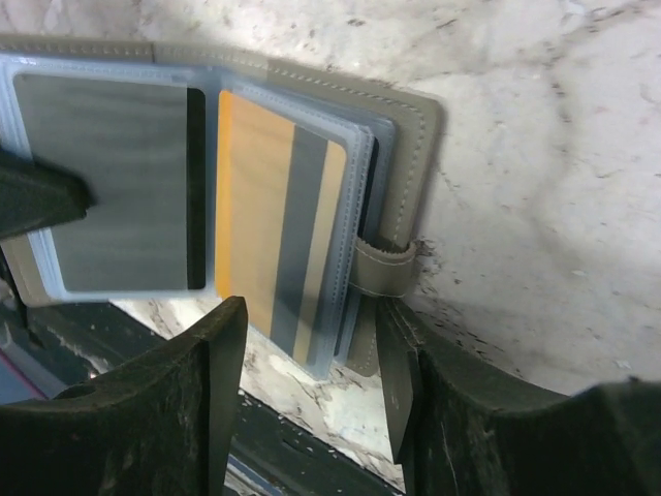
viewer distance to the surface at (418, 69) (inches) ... 5
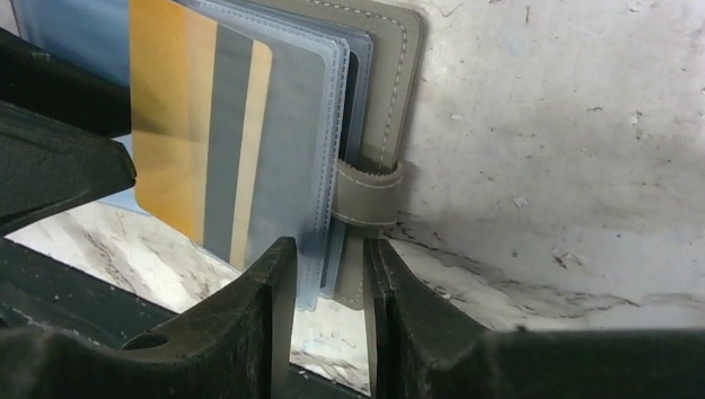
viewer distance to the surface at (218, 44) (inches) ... 5
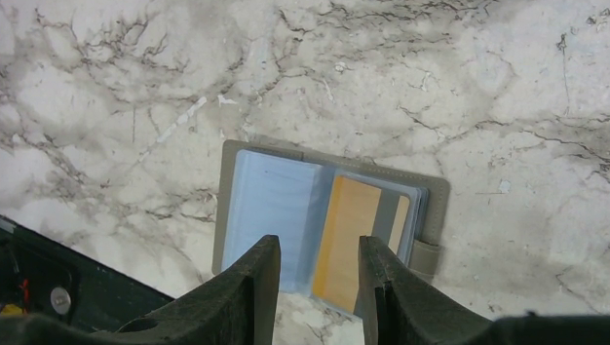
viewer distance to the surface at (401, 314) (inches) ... 3
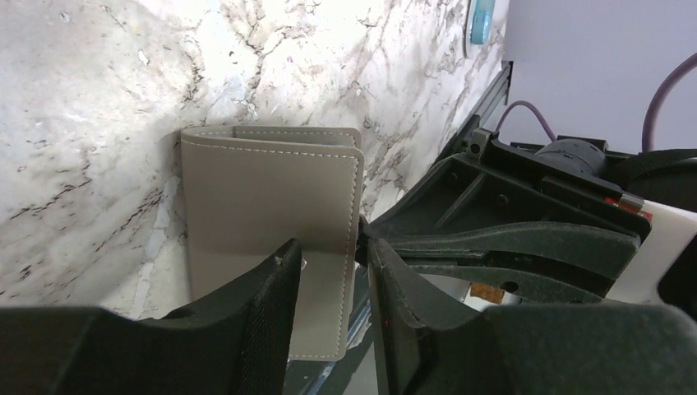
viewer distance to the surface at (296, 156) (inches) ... 5
